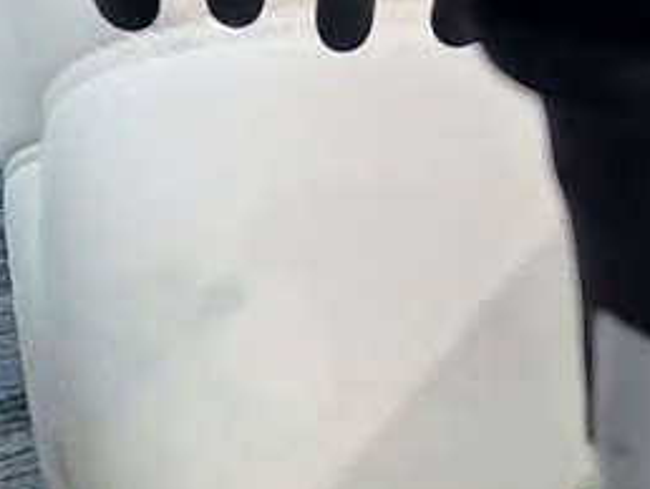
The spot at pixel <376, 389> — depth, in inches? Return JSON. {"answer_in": 9.5}
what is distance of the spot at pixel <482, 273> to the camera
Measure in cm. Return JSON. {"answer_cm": 25.4}
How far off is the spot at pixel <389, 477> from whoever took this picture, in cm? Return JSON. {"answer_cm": 23.9}
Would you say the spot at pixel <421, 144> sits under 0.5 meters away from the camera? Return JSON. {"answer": true}
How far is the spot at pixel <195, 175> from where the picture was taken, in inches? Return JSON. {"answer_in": 9.5}
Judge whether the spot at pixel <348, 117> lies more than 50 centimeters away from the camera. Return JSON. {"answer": false}
